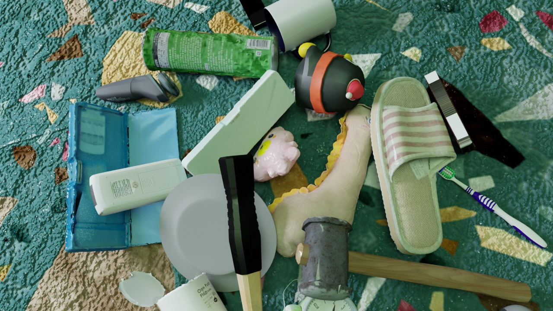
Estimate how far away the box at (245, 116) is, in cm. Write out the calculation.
Edges: (283, 80), (193, 175)
Actual size parallel to the image plane ≈ 20.7 cm
Apparent size = √((283 - 193)² + (175 - 80)²) = 131 px
Focal length ≈ 400 px
Distance = focal length × actual size / apparent size = 400 × 20.7 / 131 = 63.2 cm
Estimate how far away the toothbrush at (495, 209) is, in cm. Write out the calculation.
Edges: (441, 168), (547, 246)
Actual size parallel to the image plane ≈ 19.3 cm
Apparent size = √((547 - 441)² + (246 - 168)²) = 132 px
Distance = focal length × actual size / apparent size = 400 × 19.3 / 132 = 58.5 cm
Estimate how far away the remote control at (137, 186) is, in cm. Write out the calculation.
Edges: (91, 196), (186, 177)
Actual size parallel to the image plane ≈ 14.5 cm
Apparent size = √((186 - 91)² + (196 - 177)²) = 97 px
Distance = focal length × actual size / apparent size = 400 × 14.5 / 97 = 59.8 cm
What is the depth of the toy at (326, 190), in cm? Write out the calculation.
Edges: (370, 137), (276, 250)
Actual size parallel to the image plane ≈ 22.0 cm
Apparent size = √((370 - 276)² + (250 - 137)²) = 147 px
Distance = focal length × actual size / apparent size = 400 × 22.0 / 147 = 59.9 cm
